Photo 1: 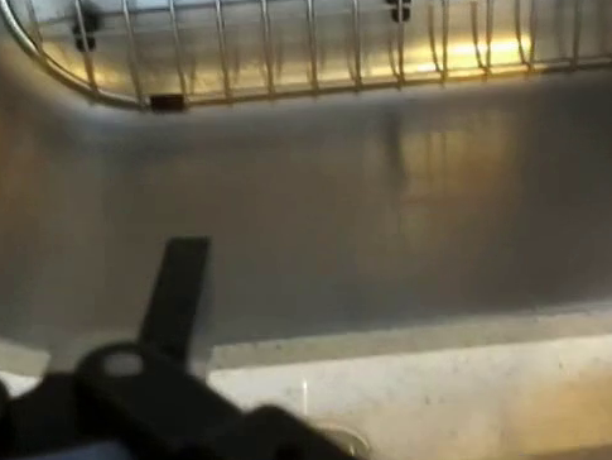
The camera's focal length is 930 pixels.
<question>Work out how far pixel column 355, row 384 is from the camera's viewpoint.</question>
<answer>419mm</answer>
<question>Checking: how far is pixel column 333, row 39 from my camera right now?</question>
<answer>570mm</answer>
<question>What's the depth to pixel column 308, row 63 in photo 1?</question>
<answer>576mm</answer>
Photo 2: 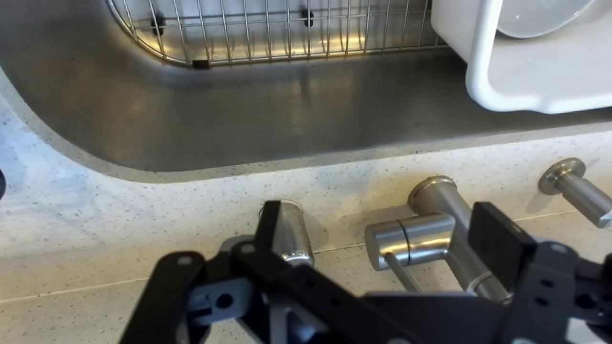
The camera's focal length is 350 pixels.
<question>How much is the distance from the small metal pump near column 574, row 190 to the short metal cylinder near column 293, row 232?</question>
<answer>316mm</answer>
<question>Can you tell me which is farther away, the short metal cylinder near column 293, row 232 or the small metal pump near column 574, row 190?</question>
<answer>the small metal pump</answer>
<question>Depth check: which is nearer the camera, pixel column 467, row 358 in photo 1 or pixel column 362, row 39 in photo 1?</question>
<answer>pixel column 467, row 358 in photo 1</answer>
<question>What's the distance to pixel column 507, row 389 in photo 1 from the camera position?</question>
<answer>427mm</answer>
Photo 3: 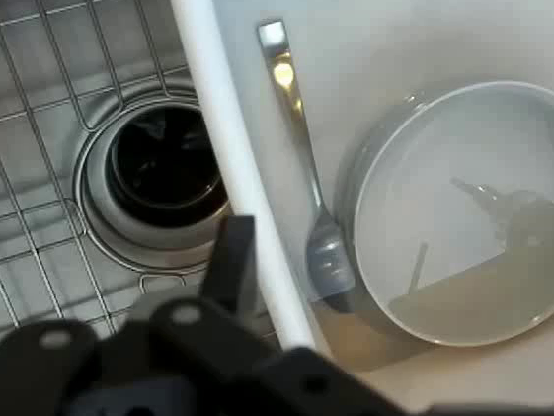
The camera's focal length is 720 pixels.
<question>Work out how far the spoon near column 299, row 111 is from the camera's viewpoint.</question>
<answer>453mm</answer>
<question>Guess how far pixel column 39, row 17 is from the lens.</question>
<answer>430mm</answer>
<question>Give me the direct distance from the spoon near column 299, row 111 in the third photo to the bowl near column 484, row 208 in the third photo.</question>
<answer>141mm</answer>
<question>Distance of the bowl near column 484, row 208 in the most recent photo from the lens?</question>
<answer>478mm</answer>
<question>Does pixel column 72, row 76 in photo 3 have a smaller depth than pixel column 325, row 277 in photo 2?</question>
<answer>no</answer>
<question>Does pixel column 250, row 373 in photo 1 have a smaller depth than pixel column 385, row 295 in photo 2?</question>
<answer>no</answer>
